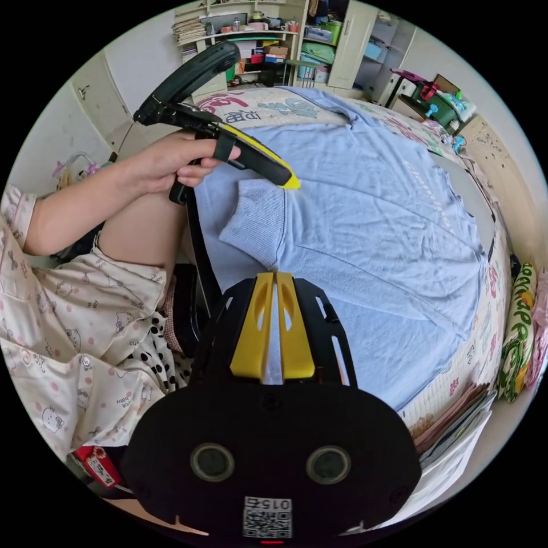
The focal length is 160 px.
the depth at the spot at pixel 356,260? Give it in cm. 22.2
Checking: how far is the spot at pixel 357,279 from the spot at pixel 379,290? Give it in cm. 4.3
Tell me how far it is between the spot at pixel 345,273 and the spot at pixel 356,260. Give it in cm. 2.7
Depth of the spot at pixel 322,141 from the viewer? Give it in cm. 25.5
what's the real distance the spot at pixel 379,211 to the spot at pixel 341,290
Give it in cm. 15.6
From where this photo was taken, how far away is the spot at pixel 357,279? Give it in cm. 22.0
Need depth of the spot at pixel 345,273 from the camera. Give it in cm. 22.1
